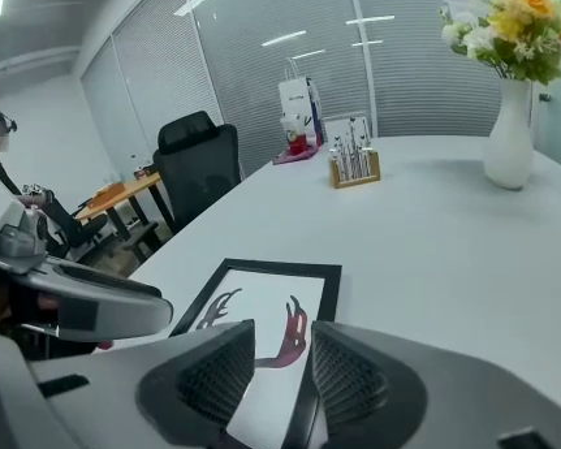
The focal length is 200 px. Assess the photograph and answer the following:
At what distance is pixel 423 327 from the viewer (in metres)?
0.127

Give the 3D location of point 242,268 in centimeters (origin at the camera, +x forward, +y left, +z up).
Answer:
(23.3, 4.6, -5.4)

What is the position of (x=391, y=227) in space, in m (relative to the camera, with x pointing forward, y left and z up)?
(0.245, -0.150, -0.003)

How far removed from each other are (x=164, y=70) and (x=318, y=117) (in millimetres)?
1568

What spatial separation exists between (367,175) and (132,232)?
305.7 cm

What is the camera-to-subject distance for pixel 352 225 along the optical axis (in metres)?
0.270

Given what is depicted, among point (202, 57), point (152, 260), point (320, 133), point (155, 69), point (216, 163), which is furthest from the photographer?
point (155, 69)

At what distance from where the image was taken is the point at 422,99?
875mm

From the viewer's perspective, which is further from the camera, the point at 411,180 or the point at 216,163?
the point at 216,163

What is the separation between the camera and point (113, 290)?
9.7cm

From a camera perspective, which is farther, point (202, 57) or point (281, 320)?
point (202, 57)

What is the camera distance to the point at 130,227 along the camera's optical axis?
2.494m

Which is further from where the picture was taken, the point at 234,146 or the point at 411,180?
the point at 234,146

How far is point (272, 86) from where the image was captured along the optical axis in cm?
116.9

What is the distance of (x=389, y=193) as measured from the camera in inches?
12.69

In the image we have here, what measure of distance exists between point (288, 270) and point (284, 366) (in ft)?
0.333

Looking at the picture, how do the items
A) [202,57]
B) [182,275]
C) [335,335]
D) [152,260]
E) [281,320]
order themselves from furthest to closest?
1. [202,57]
2. [152,260]
3. [182,275]
4. [281,320]
5. [335,335]

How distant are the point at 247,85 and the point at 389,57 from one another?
930 mm

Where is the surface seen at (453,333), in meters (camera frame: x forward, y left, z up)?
(0.112, -0.138, -0.087)

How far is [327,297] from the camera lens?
0.554 ft

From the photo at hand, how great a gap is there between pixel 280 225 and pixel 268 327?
0.179 metres

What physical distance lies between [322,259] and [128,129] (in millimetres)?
2683

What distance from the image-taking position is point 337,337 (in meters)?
0.084
